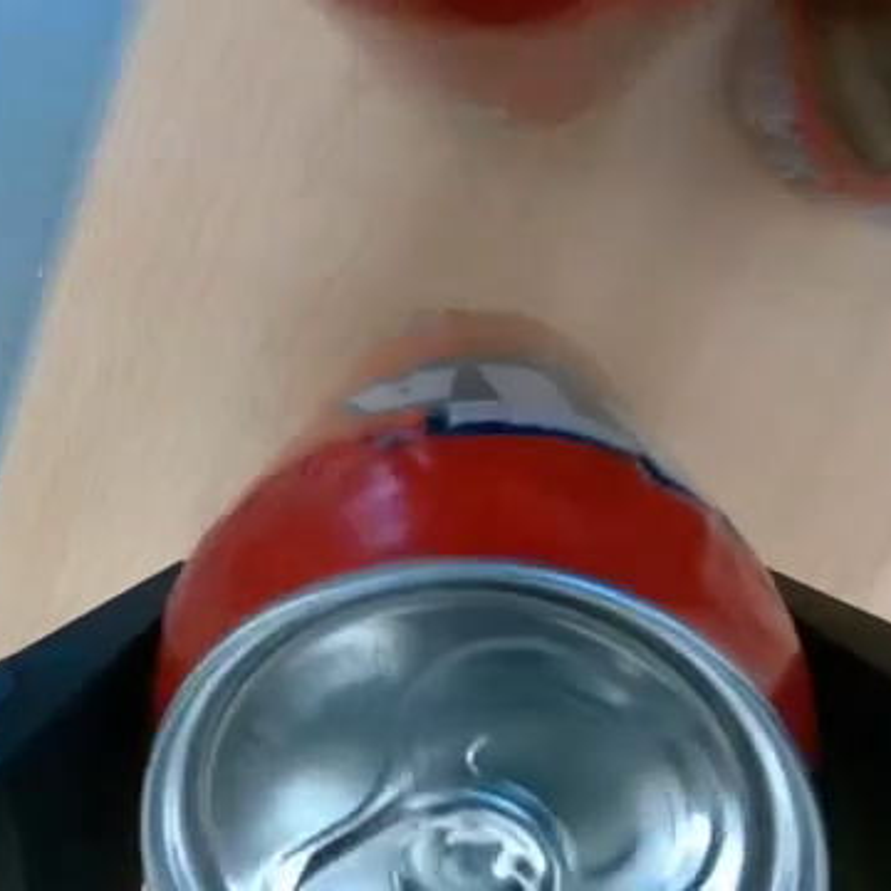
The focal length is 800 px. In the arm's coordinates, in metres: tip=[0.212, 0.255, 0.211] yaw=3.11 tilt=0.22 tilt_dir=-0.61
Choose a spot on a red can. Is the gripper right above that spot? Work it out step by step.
Red can: pixel (538, 77)
Spot straight below the gripper: (440, 594)
Offset right in the image: about 0.011 m
Offset up in the image: about 0.079 m
Image right, in the arm's axes = (cos(yaw), sin(yaw)) = (cos(3.11), sin(3.11)) = (-1.000, 0.032)
Image up, in the arm's axes = (-sin(yaw), cos(yaw)) = (-0.032, -1.000)
Move = offset right * image right + offset up * image up = 0.011 * (-1.000, 0.032) + 0.079 * (-0.032, -1.000) = (-0.014, -0.079) m
New position = tip + move = (0.212, 0.255) + (-0.014, -0.079) = (0.198, 0.176) m
Distance to move = sqrt((-0.014)^2 + (-0.079)^2) = 0.080 m
Lined up (within 0.02 m)? 0.080 >= 0.02, so no
